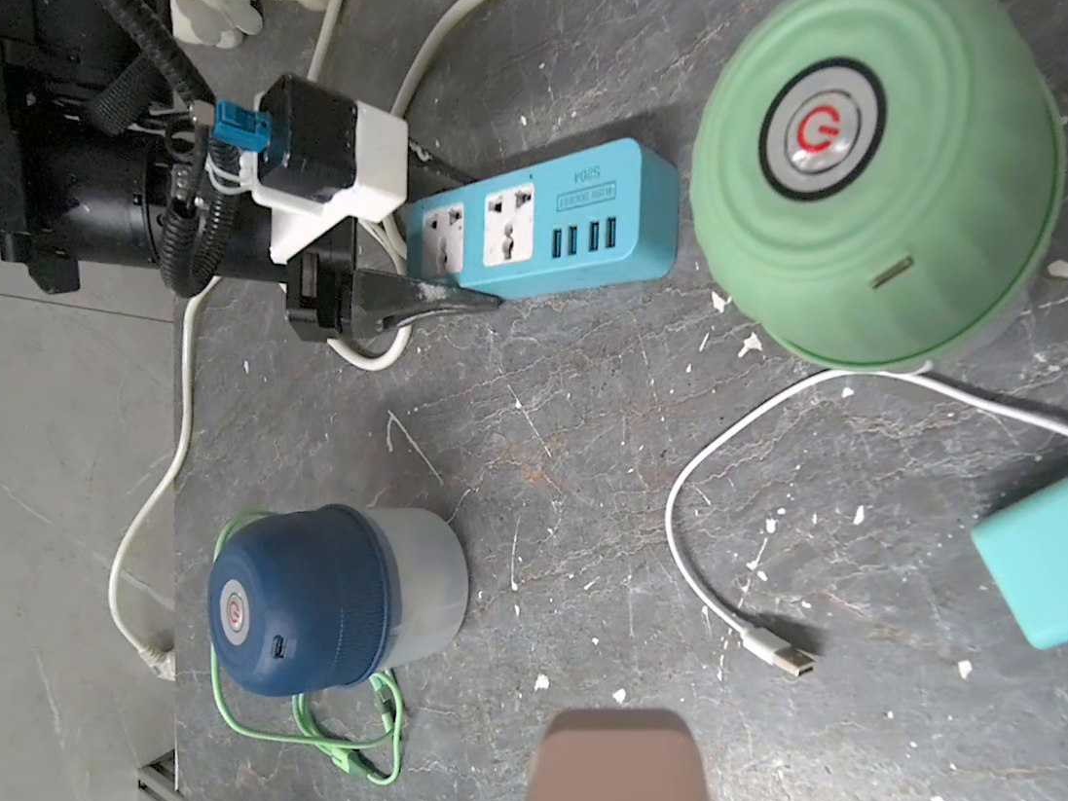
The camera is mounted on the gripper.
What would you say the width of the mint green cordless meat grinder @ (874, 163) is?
Around 9.2 centimeters.
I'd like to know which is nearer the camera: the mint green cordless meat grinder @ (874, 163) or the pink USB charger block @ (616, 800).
The pink USB charger block.
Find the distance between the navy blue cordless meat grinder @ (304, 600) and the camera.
Around 31.3 centimeters.
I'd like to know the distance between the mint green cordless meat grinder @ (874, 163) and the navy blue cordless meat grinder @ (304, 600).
Around 29.4 centimeters.
